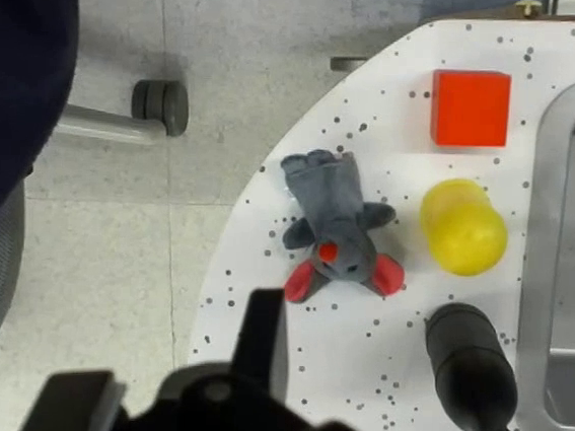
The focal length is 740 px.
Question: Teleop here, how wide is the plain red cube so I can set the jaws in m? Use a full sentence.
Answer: In reality, the plain red cube is 0.031 m wide.

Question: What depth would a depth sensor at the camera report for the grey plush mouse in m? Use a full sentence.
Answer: The estimated depth of the grey plush mouse from the camera is 0.315 m.

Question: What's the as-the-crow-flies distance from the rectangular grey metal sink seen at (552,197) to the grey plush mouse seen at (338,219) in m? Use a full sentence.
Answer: The vector from the rectangular grey metal sink to the grey plush mouse has a length of 0.099 m.

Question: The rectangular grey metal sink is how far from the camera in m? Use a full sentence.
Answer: The camera sees the rectangular grey metal sink at a depth of 0.337 m.

